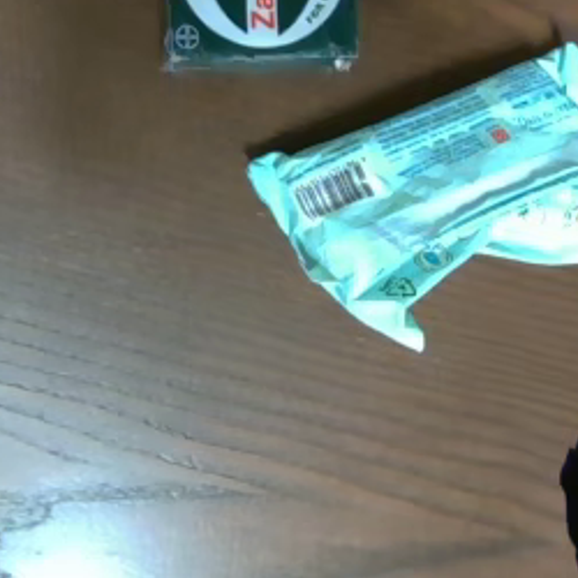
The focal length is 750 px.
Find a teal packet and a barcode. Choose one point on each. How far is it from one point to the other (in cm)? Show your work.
Teal packet: pixel (482, 174), depth: about 24.0 cm
Barcode: pixel (338, 188), depth: about 24.4 cm
Difference in the image plane: about 4.6 cm
Depth difference = 24.4 - 24.0 = 0.4 cm
Distance = sqrt(difference in the image plane^2 + depth difference^2) = sqrt(4.6^2 + 0.4^2) = 4.6 cm
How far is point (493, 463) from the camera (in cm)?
28.1
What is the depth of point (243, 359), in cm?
26.7
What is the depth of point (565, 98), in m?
0.252
